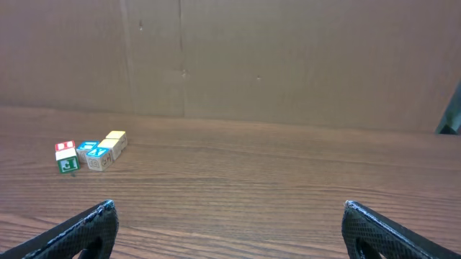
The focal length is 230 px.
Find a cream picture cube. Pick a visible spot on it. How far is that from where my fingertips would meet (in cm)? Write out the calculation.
Where the fingertips would meet: at (227, 214), depth ≈ 9.5 cm
Cream picture cube: at (111, 143), depth ≈ 44.2 cm
Forward = object depth - fingertip depth = 44.2 - 9.5 = 34.7 cm
Right of the fingertips ≈ -22.2 cm
Down from the fingertips ≈ -0.6 cm
Total distance = √(forward² + right² + down²) = √(34.7² + (-22.2)² + (-0.6)²) = 41.2 cm
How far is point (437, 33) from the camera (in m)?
0.500
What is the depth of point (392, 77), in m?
0.547
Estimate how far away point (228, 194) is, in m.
0.372
